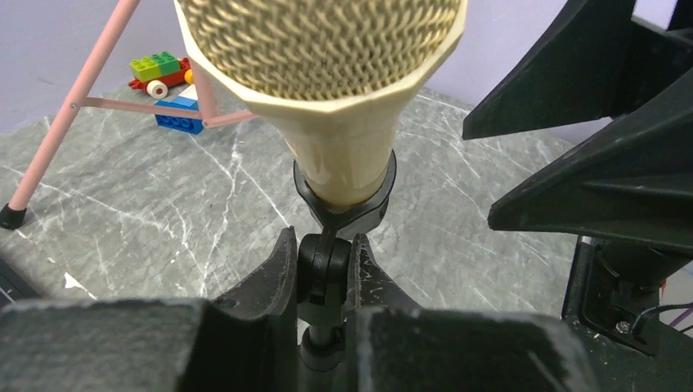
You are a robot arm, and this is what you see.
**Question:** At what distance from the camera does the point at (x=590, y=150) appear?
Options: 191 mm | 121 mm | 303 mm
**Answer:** 121 mm

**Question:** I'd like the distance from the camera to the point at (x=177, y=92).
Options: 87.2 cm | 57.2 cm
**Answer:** 57.2 cm

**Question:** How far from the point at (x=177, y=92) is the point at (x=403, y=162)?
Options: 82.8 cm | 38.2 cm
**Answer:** 38.2 cm

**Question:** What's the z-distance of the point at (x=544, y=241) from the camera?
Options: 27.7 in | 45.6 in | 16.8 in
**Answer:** 16.8 in

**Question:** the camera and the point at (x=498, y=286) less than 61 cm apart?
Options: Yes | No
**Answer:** Yes

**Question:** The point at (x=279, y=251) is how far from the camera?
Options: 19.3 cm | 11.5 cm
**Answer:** 11.5 cm

